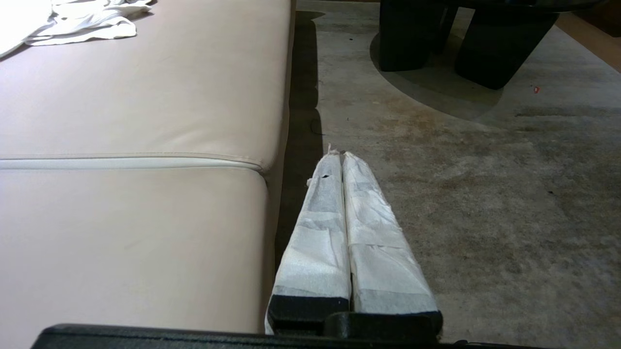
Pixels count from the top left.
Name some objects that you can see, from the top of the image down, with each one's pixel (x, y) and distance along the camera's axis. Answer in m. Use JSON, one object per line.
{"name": "black round table", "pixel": [500, 35], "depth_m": 1.229}
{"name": "beige leather sofa", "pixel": [140, 175], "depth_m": 0.395}
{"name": "gray rug", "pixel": [507, 200], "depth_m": 0.950}

